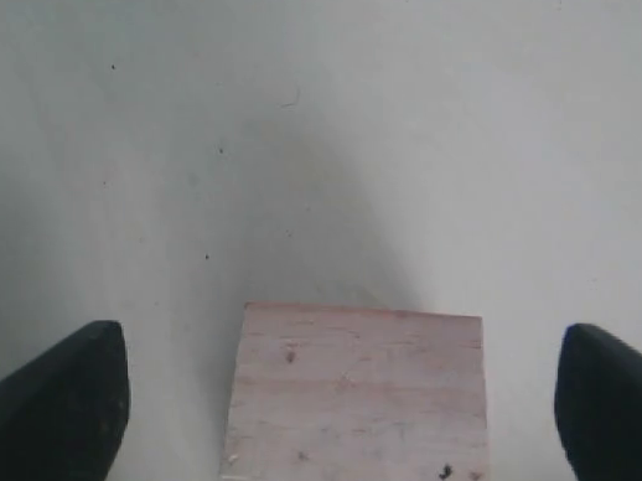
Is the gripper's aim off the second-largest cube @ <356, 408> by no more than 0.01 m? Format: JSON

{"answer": false}

